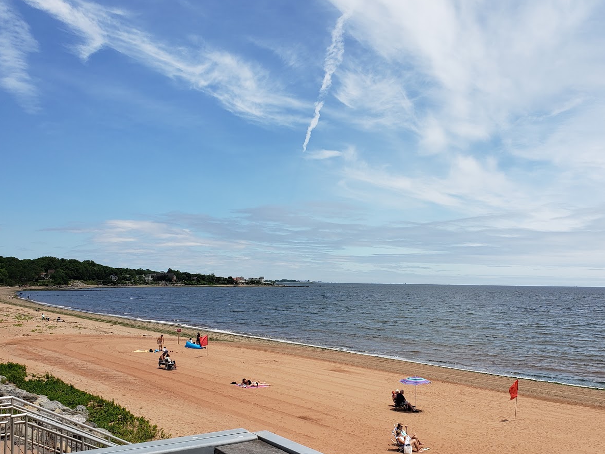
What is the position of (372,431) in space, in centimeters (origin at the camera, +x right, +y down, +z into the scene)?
(247, 719, 1723)

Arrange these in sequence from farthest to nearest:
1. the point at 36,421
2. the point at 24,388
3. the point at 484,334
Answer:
the point at 484,334 → the point at 24,388 → the point at 36,421

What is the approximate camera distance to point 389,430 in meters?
17.4

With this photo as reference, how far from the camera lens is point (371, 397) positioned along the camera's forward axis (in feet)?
72.9

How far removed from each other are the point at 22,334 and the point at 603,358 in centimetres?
4538

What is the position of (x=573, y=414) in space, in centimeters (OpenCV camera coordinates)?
(1141, 791, 2013)

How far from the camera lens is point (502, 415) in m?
19.8

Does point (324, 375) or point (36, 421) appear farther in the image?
point (324, 375)

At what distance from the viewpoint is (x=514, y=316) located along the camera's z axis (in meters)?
76.8

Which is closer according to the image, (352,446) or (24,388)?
(352,446)

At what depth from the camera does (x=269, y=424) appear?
1763 cm

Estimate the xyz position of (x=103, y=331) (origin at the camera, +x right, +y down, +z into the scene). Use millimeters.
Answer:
(-18561, 9911, 48321)

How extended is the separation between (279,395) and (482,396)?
9.77m

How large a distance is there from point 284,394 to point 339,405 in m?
2.93

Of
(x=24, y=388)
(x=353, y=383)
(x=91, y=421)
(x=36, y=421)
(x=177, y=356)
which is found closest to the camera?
(x=36, y=421)

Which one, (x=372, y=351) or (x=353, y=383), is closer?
(x=353, y=383)

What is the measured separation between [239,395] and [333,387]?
15.6 feet

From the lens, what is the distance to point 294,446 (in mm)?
2355

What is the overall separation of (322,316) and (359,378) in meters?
49.4

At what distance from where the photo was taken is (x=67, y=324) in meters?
52.5

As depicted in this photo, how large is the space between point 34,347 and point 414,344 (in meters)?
29.4

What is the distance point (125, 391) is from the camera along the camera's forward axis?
21740mm

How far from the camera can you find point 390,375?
2814 cm
